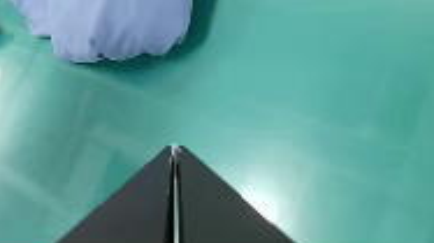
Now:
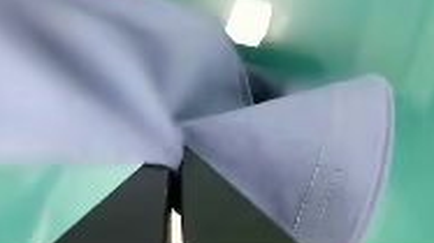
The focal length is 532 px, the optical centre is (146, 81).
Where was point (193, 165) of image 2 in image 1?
on the gripper
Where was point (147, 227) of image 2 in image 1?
on the gripper
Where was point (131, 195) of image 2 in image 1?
on the gripper
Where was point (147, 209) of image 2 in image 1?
on the gripper
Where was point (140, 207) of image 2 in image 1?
on the gripper
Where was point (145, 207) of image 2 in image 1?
on the gripper
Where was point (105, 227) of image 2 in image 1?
on the gripper
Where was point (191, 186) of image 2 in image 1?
on the gripper
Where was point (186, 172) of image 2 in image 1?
on the gripper
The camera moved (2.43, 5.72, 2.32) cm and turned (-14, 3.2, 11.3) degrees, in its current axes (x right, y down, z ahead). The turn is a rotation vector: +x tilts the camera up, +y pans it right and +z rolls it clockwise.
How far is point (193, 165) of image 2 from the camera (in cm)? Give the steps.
In image 1: it moves with the camera, so can't triangulate
Depth by eye ~ 15.1 cm
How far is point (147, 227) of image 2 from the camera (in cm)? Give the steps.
In image 1: it moves with the camera, so can't triangulate
Depth by eye ~ 11.2 cm
